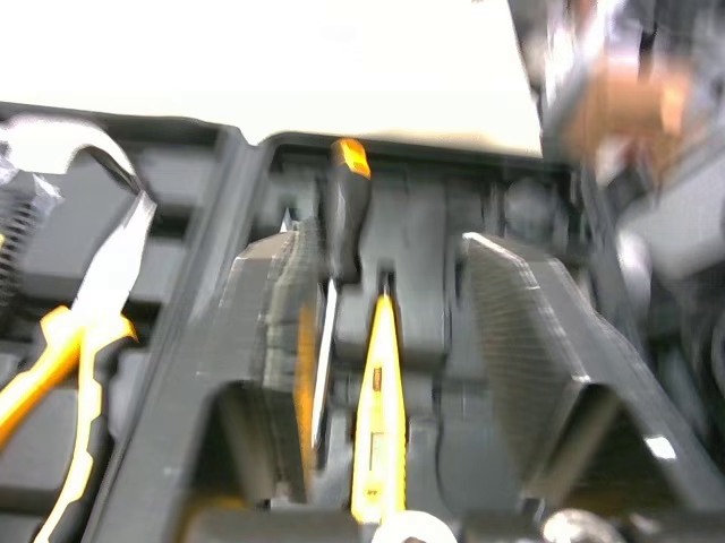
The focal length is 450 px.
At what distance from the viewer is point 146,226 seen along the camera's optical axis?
0.226 metres

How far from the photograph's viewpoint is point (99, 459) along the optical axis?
0.530ft

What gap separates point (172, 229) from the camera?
0.225 meters

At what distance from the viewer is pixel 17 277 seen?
0.208m

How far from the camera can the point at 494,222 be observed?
236mm

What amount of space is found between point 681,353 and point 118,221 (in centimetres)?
27.6

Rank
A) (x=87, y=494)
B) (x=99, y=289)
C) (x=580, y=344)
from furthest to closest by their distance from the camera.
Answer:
(x=99, y=289)
(x=87, y=494)
(x=580, y=344)

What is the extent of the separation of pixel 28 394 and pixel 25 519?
44mm

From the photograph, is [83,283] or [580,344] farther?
[83,283]

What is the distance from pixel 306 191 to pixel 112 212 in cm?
10.2

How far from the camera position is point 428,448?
178 mm

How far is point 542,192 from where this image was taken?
9.60 inches

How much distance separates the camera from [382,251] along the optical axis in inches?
8.80

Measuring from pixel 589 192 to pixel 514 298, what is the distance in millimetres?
195

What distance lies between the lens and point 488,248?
88 millimetres

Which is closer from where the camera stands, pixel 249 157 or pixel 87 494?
pixel 87 494

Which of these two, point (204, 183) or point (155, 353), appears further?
point (204, 183)

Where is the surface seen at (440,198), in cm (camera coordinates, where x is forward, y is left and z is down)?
(24.5, -4.2, -4.0)

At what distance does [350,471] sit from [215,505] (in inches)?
4.53

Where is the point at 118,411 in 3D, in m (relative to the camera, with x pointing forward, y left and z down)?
(0.171, 0.095, 0.055)

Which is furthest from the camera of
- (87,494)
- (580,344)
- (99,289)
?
(99,289)

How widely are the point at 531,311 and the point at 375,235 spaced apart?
0.165m

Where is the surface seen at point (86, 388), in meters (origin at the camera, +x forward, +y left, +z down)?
(0.173, 0.109, 0.046)
